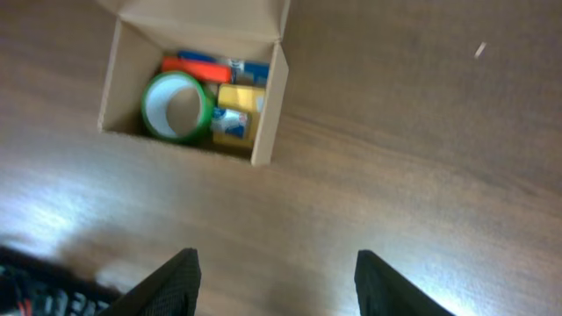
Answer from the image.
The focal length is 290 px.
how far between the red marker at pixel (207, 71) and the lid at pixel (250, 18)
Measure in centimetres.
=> around 10.3 cm
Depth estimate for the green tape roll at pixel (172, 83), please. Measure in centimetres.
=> around 38.9 cm
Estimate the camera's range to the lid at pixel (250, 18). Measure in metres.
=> around 0.302 m
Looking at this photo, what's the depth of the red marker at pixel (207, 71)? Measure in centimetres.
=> around 37.5 cm
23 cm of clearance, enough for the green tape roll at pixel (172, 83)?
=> yes
